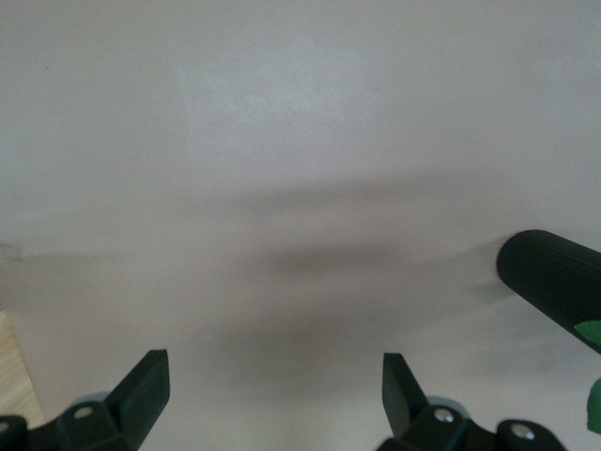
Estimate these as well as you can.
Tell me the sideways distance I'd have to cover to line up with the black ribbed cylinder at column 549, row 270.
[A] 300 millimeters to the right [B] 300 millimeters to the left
A
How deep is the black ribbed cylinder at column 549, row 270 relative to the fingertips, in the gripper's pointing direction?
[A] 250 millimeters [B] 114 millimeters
A
